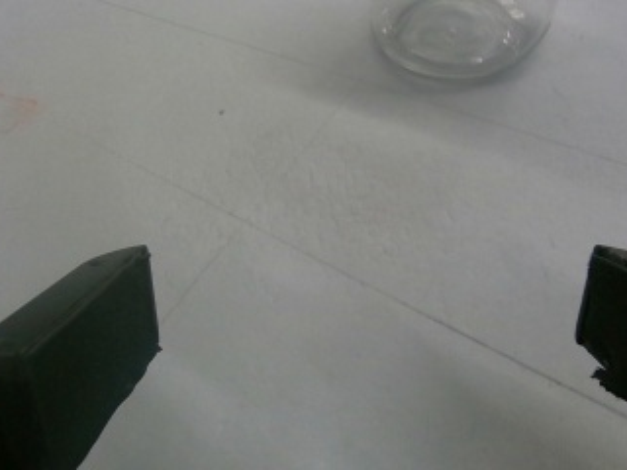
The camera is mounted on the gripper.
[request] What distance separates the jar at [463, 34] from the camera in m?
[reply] Approx. 0.215 m
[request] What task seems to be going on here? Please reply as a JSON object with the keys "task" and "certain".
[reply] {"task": "possibly approaching a clear container to grasp it, or having just released it", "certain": false}
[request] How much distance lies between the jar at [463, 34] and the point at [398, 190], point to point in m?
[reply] Approx. 0.105 m
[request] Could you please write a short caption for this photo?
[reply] A clear glass or plastic container stands on a pale, line-marked surface beyond a pair of dark gripper fingers.
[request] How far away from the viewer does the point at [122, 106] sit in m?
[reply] Approx. 0.221 m
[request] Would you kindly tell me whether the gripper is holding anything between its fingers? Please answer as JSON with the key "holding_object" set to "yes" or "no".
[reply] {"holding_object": "no"}
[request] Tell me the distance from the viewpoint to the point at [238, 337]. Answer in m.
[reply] Approx. 0.147 m
